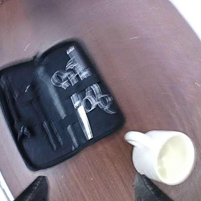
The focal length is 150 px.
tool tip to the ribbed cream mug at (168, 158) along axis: 12.7 cm
